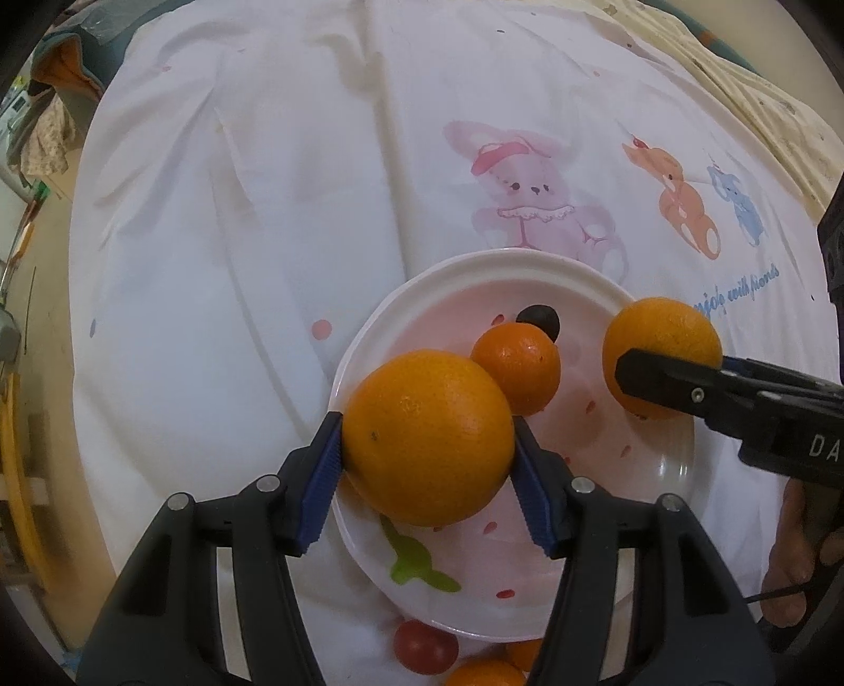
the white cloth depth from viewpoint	173 millimetres
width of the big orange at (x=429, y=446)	56 millimetres
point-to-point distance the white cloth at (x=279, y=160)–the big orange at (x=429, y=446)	193 millimetres
